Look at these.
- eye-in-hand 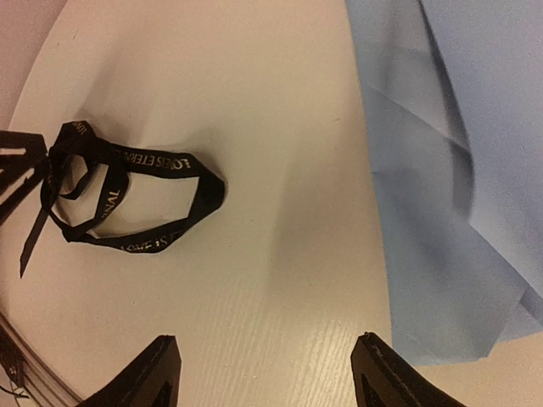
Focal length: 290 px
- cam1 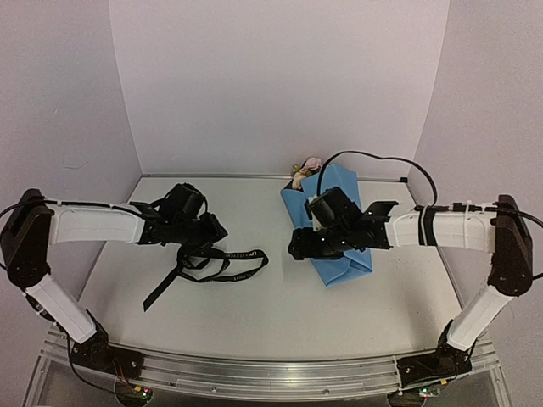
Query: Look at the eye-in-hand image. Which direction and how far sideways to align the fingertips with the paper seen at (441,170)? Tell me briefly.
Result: 116mm right, more or less.
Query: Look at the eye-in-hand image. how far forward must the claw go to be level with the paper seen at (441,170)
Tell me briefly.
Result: 102mm or so.
